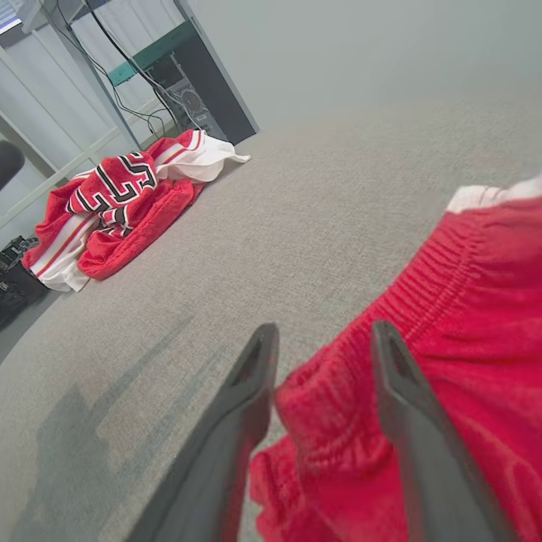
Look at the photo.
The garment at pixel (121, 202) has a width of 9.6 cm.
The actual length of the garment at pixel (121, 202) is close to 25.2 cm.
